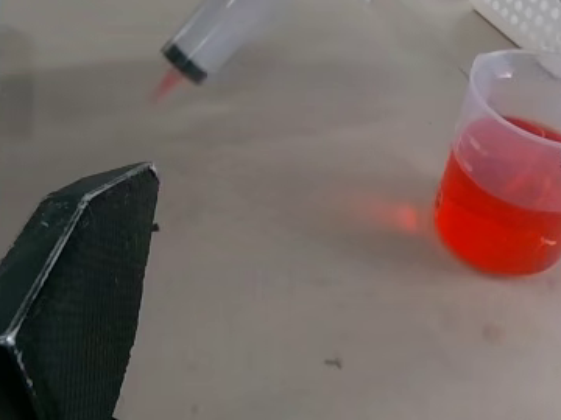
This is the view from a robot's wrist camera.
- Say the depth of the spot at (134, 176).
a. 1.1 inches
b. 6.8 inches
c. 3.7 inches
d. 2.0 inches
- c. 3.7 inches
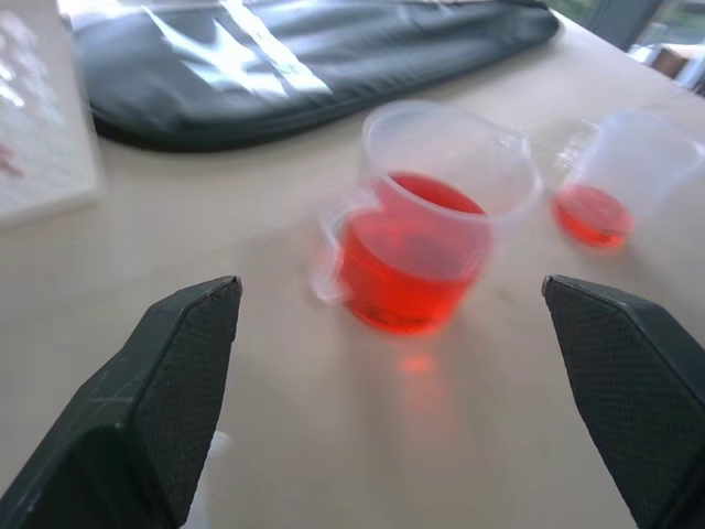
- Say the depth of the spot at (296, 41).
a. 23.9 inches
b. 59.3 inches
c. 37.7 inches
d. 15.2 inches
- d. 15.2 inches
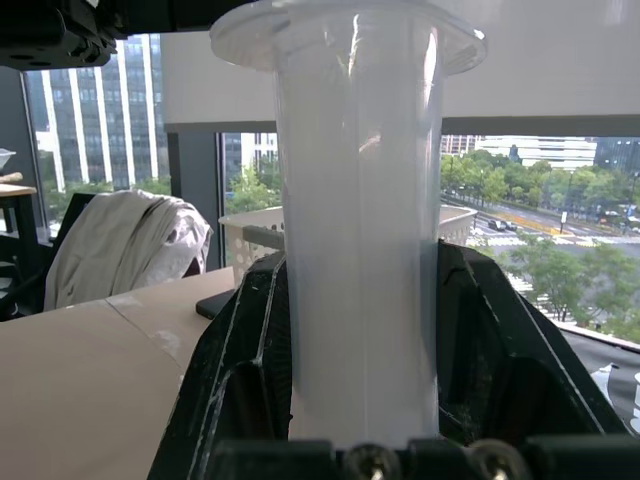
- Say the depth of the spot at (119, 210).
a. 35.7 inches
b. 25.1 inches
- a. 35.7 inches
